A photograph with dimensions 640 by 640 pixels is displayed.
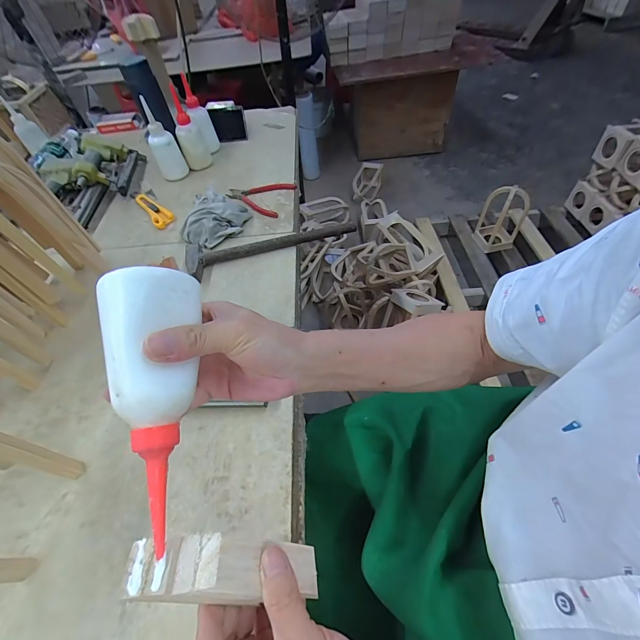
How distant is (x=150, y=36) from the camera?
86.6 cm

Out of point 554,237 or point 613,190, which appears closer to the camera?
point 613,190

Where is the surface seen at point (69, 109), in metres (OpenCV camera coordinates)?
(-0.974, -0.816, 1.257)

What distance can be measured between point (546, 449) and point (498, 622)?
6.69 inches

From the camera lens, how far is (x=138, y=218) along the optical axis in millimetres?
707

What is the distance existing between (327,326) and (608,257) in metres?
1.155

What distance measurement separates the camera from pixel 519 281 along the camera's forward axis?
303 mm

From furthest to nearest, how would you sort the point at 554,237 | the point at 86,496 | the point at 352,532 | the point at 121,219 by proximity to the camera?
1. the point at 554,237
2. the point at 121,219
3. the point at 352,532
4. the point at 86,496

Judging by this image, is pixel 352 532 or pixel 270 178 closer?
pixel 352 532

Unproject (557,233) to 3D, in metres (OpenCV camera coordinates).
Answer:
(1.127, -0.409, 1.536)

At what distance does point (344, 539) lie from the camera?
0.494 m

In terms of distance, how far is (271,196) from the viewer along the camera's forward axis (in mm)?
708

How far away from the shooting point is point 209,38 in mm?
1725

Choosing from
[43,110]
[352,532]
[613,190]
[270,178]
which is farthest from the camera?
[613,190]

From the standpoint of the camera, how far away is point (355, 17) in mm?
1734

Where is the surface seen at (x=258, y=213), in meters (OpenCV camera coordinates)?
(-0.128, -0.222, 0.671)

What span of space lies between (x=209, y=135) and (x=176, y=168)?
144mm

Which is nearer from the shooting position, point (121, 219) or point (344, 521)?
point (344, 521)

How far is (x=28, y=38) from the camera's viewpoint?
1.107 meters

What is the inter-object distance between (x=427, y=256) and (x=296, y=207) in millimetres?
680

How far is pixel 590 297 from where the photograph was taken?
0.225 metres

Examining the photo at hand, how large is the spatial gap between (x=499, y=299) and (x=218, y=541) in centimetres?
30.9

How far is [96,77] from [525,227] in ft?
6.815
